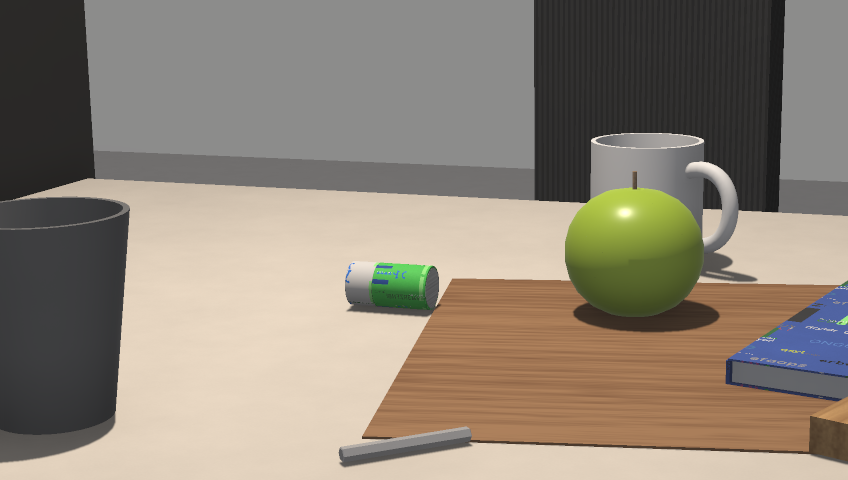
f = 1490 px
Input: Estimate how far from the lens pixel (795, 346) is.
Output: 738 mm
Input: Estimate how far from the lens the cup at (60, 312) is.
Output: 655 mm
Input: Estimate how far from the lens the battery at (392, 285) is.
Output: 865 mm
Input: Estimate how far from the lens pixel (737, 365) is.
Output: 720 mm
